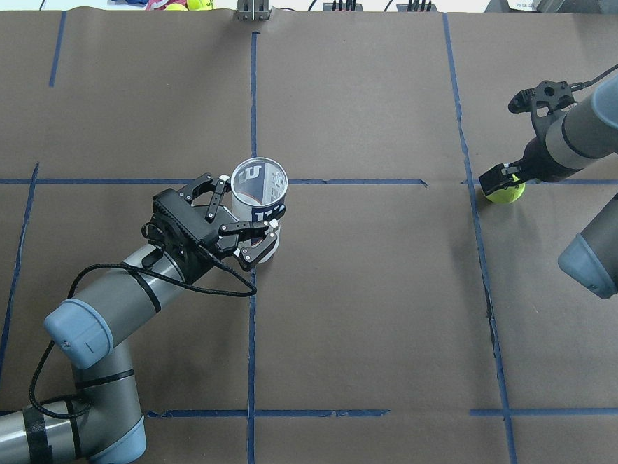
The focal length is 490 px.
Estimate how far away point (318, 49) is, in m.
1.00
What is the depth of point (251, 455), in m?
0.73
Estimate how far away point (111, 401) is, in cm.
61.2
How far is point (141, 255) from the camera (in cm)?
57.6
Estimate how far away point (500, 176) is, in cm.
74.3
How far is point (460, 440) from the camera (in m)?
0.74
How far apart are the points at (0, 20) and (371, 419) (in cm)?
106.7
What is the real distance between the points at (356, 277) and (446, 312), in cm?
15.8
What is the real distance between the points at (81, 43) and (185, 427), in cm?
76.7
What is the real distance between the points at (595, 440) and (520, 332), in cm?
18.5
